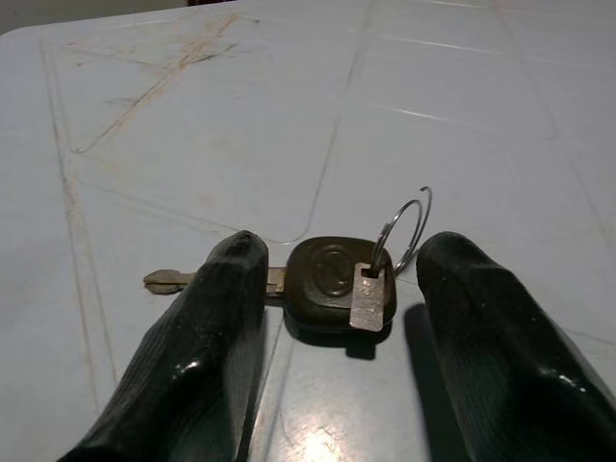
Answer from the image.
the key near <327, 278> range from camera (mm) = 112
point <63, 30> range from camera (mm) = 286
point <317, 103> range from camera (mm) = 219
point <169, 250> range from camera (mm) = 135
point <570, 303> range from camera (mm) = 126
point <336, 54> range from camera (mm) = 272
